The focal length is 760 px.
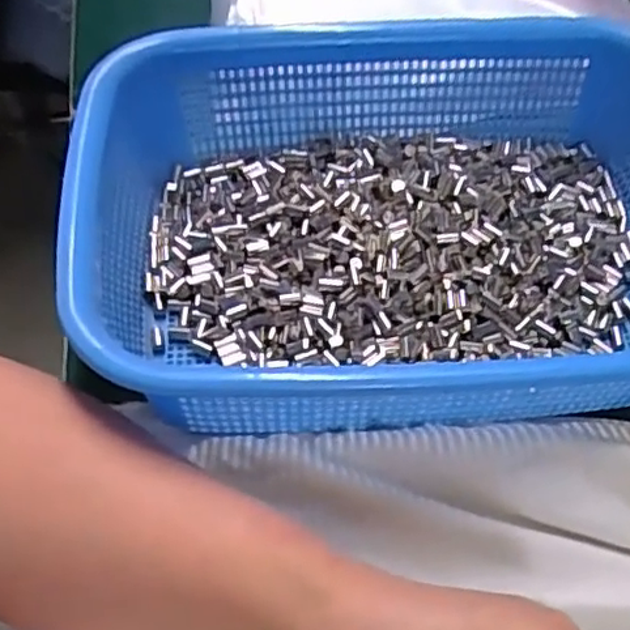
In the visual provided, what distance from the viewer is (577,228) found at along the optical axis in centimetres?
39.0

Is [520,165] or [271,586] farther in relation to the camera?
[520,165]

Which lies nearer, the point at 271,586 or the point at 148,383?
the point at 271,586

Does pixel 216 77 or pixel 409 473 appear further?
pixel 216 77

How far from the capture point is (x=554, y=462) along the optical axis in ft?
0.939

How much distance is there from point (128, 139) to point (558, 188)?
222 mm

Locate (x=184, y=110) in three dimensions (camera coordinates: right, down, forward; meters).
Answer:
(-0.065, -0.102, 0.409)

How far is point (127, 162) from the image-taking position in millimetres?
397

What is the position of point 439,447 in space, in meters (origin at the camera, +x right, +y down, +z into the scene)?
(0.052, 0.055, 0.308)

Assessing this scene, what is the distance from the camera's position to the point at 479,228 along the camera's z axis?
0.378 m

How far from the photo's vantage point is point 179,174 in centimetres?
41.9

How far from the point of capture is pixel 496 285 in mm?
366

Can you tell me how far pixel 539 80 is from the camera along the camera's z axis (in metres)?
0.407

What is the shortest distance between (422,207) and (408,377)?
140 millimetres

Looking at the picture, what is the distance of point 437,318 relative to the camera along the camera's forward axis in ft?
1.171

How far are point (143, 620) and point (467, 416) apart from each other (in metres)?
0.154

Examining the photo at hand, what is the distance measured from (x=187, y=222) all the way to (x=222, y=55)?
0.081 meters

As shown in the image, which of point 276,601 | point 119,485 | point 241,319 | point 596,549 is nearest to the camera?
point 276,601

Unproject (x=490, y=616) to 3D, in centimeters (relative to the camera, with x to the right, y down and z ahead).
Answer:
(5.5, 9.3, 22.3)

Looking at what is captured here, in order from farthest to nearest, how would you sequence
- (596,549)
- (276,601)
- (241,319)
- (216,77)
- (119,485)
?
(216,77)
(241,319)
(596,549)
(119,485)
(276,601)

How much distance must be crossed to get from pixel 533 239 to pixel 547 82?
88 millimetres

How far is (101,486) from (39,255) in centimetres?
115.2

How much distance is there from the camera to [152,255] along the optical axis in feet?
1.283
